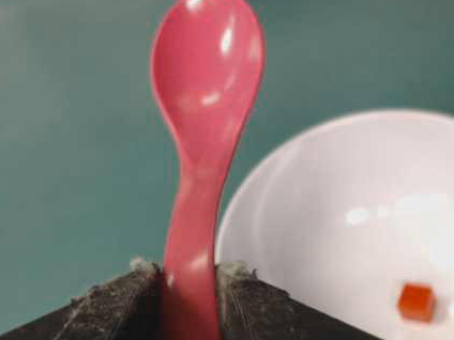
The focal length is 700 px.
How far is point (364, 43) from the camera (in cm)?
48.4
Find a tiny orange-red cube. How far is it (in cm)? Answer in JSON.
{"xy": [414, 300], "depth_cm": 34.6}
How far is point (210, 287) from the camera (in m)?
0.160
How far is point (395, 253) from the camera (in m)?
0.373
